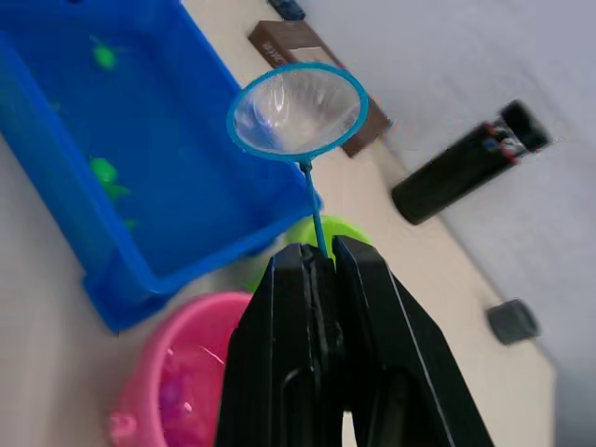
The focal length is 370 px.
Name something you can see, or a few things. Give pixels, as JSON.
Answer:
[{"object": "pink fish", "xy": [172, 391]}]

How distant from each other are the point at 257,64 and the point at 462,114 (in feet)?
1.186

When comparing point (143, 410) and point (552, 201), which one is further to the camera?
point (552, 201)

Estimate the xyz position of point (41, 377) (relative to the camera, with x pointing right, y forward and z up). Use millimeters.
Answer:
(-151, 211, -92)

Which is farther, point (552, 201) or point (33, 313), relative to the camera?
point (552, 201)

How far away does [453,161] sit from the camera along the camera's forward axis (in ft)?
1.724

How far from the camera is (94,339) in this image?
0.775ft

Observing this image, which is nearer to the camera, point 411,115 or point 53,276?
point 53,276

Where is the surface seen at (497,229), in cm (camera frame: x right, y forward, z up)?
(36.3, 66.0, -1.6)

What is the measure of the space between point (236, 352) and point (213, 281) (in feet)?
0.780

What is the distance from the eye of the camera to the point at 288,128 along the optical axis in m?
0.187

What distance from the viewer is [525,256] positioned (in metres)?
0.651

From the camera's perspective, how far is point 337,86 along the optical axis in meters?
0.189

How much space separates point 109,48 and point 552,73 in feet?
1.991

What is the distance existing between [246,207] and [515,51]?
510mm

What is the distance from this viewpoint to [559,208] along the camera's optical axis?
0.600m

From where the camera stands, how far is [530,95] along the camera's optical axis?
57.5cm

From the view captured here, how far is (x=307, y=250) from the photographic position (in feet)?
0.282
